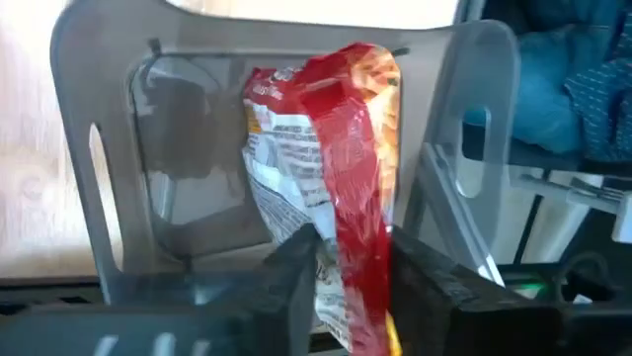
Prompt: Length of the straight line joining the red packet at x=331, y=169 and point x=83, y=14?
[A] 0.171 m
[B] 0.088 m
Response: B

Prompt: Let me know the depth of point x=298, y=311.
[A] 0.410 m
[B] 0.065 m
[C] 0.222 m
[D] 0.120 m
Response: B

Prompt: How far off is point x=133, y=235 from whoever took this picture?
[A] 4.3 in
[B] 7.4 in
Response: B

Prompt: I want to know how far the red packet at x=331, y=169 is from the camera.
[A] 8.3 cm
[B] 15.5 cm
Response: A

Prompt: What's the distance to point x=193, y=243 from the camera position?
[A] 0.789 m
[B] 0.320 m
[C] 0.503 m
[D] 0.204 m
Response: D

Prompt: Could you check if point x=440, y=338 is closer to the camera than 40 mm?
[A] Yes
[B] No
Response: B

